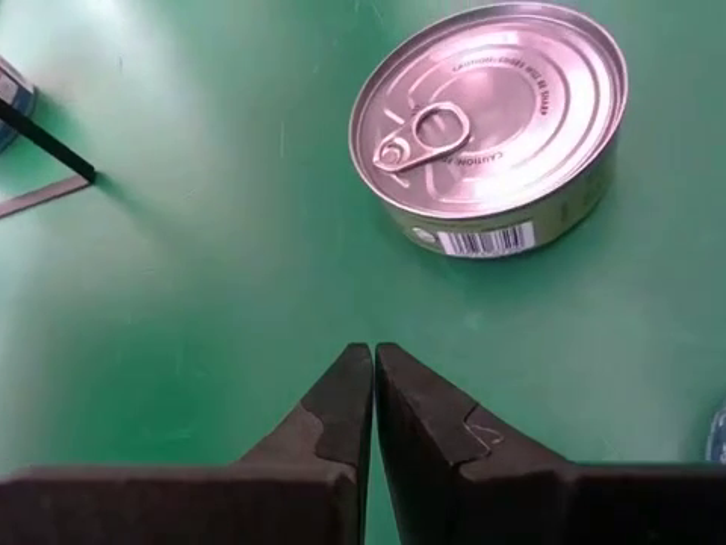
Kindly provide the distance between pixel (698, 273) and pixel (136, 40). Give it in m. 0.34 meters
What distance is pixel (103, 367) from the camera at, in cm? 21 centimeters
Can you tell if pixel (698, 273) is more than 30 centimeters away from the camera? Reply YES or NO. NO
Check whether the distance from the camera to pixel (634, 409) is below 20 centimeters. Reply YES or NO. YES
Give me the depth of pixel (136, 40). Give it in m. 0.32 meters
